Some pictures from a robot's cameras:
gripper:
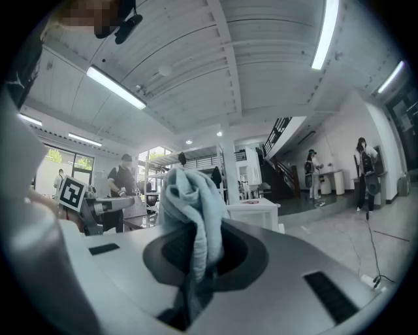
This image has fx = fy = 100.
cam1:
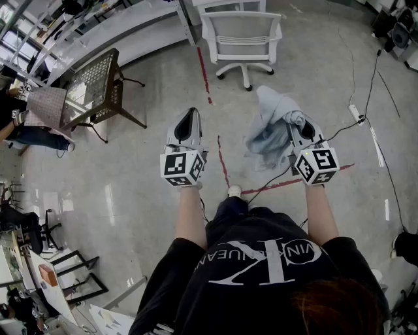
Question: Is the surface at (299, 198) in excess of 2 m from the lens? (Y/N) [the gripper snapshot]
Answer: Y

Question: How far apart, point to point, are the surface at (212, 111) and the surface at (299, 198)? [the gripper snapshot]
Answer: 4.31 m

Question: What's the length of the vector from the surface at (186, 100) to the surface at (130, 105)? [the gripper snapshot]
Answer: 1.31 m

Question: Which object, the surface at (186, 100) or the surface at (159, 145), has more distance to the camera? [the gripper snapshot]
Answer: the surface at (159, 145)

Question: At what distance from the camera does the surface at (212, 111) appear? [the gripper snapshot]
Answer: 2.30 m

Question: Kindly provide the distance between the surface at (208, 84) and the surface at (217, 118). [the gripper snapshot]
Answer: 0.96 m

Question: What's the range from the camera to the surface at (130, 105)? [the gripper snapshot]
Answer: 1.63 m

